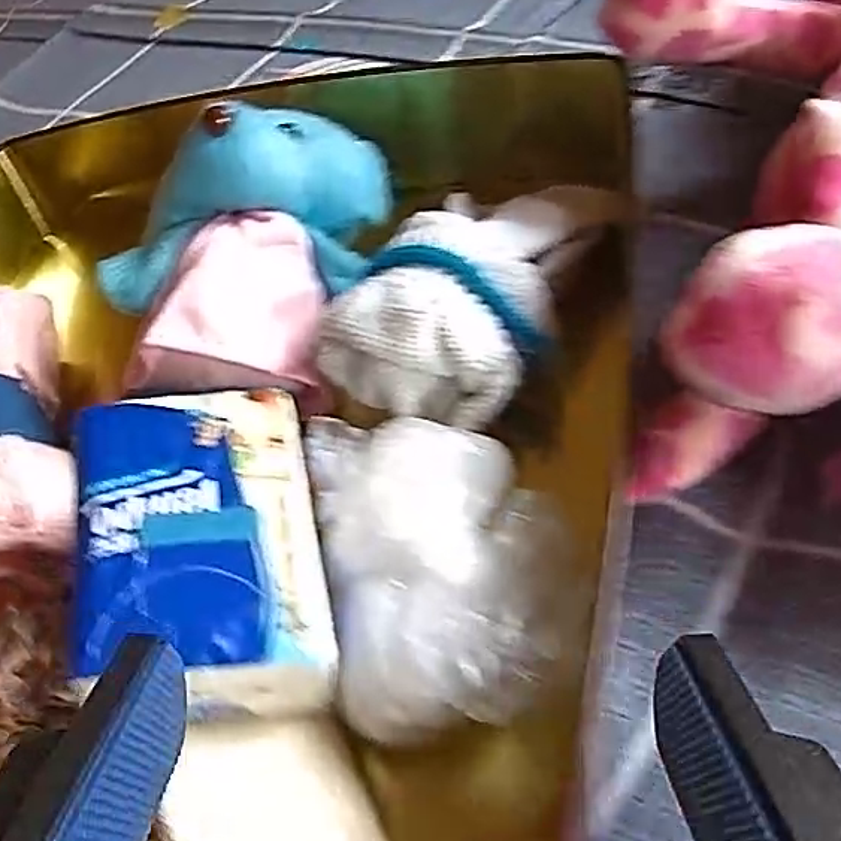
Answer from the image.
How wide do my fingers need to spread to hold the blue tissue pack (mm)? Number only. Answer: 52
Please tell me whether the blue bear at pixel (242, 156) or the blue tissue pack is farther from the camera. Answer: blue bear
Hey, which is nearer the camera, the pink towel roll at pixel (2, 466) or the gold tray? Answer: gold tray
